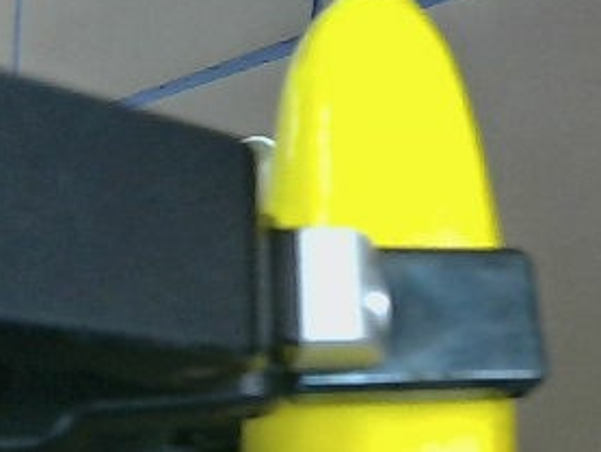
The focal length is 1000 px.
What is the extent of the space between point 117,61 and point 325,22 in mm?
633

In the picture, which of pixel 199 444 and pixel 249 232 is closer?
pixel 249 232

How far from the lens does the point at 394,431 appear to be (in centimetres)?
11.5

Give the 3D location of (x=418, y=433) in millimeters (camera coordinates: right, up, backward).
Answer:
(14, -24, -115)

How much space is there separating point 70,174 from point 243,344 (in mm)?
22

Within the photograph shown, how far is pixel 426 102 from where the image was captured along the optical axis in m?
0.127

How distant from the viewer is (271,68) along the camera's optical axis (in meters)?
0.596

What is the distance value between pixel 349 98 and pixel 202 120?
0.532 m

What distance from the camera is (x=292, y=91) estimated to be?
13.1 cm

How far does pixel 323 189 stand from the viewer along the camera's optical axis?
121 mm

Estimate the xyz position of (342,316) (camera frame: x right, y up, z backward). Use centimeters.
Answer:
(0.4, -1.0, -10.5)

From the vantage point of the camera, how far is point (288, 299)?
0.347 feet

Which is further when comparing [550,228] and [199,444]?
[550,228]

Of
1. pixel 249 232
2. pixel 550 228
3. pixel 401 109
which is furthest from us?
pixel 550 228

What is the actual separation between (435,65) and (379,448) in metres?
0.050

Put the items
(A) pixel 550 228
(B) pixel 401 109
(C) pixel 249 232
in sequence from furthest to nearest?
(A) pixel 550 228 > (B) pixel 401 109 > (C) pixel 249 232

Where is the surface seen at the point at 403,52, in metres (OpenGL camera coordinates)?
(0.013, 0.023, -0.129)

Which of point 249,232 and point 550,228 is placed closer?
point 249,232

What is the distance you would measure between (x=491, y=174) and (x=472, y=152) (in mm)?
333

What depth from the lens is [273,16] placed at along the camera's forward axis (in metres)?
0.599

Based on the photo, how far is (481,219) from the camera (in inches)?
4.83

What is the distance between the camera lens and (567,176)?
0.418m

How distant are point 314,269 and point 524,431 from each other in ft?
1.124
